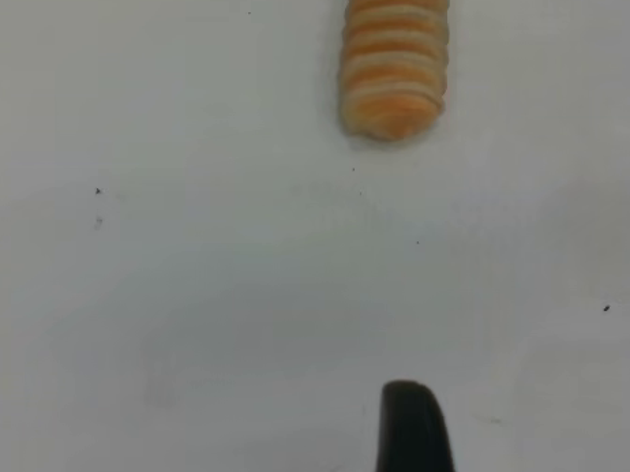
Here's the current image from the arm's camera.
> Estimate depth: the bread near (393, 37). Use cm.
Approximately 50.9cm.
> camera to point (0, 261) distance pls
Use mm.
Roughly 480mm from the viewpoint.
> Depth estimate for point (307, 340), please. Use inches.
18.0in.
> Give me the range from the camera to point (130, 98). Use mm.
The depth is 537mm.
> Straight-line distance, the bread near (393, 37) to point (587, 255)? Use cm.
Roughly 17.1cm.
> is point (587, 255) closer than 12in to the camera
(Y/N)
N.
